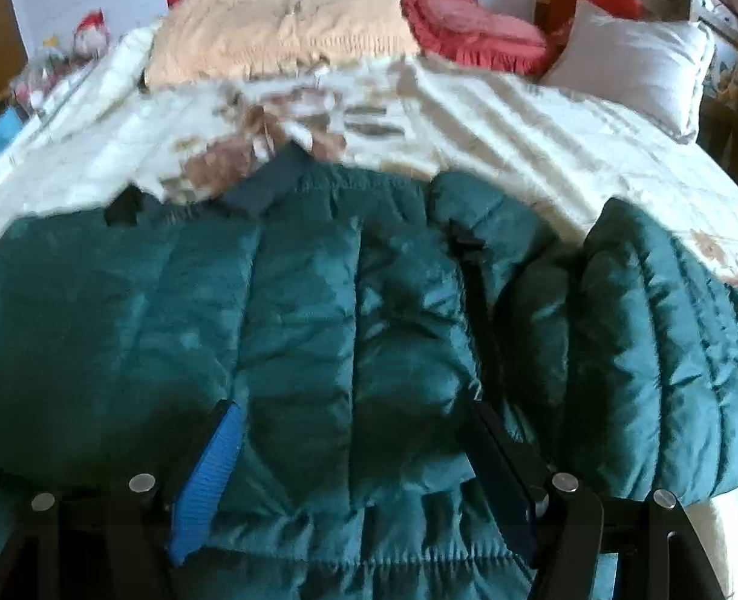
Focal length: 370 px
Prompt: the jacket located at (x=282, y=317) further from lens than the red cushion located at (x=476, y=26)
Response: no

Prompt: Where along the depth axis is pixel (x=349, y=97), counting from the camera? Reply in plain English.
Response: The camera's distance to pixel (x=349, y=97) comes out to 416 mm.

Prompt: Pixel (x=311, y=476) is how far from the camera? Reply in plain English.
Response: In this image, the depth of pixel (x=311, y=476) is roughly 114 mm.

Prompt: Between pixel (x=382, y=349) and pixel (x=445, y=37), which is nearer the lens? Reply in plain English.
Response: Of pixel (x=445, y=37) and pixel (x=382, y=349), the camera is closer to pixel (x=382, y=349).

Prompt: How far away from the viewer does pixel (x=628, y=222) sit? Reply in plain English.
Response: The picture puts pixel (x=628, y=222) at a depth of 160 mm.

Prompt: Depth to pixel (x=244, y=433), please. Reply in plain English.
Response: Judging by eye, pixel (x=244, y=433) is 123 mm from the camera.

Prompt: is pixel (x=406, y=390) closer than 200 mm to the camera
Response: yes

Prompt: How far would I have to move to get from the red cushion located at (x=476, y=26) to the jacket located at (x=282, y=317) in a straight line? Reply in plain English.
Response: The real-world distance between the red cushion located at (x=476, y=26) and the jacket located at (x=282, y=317) is approximately 828 mm.

